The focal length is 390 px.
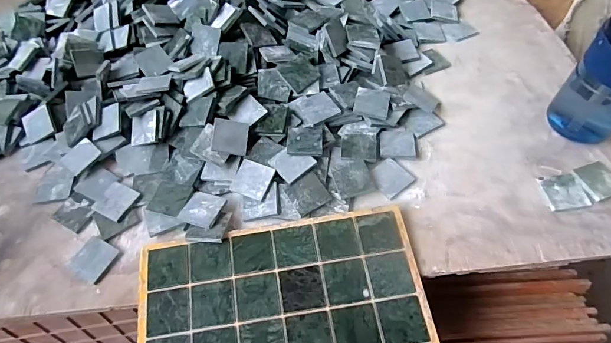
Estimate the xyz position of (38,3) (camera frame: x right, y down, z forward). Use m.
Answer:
(-0.517, -0.325, 0.741)

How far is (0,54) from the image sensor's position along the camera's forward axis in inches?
26.46

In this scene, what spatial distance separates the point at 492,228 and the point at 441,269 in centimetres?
8.5

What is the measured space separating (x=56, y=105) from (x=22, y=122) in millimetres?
54

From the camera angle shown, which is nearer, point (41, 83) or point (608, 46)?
point (608, 46)

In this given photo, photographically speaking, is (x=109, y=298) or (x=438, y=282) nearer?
(x=109, y=298)

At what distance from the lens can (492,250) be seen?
477 mm

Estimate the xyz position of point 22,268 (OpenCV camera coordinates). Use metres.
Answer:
(-0.356, 0.122, 0.484)

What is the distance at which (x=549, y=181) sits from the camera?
0.514 meters

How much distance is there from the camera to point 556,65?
2.102 ft

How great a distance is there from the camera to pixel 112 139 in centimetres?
57.4

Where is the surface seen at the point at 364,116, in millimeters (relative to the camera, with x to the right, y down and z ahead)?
(85, -79, 571)

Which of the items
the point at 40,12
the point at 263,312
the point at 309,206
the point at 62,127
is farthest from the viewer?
the point at 40,12

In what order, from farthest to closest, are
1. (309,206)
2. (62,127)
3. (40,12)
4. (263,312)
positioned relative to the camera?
(40,12), (62,127), (309,206), (263,312)

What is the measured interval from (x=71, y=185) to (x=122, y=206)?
0.294 ft

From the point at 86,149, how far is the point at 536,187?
622mm

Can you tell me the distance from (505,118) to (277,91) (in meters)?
0.341

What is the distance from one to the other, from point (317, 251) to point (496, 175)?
26.6 cm

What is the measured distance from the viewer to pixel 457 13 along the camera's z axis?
0.712 meters

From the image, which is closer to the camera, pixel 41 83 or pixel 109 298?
pixel 109 298

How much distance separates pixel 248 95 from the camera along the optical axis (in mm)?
589

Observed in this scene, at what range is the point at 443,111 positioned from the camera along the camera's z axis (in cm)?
60.5

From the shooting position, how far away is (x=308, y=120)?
1.875ft
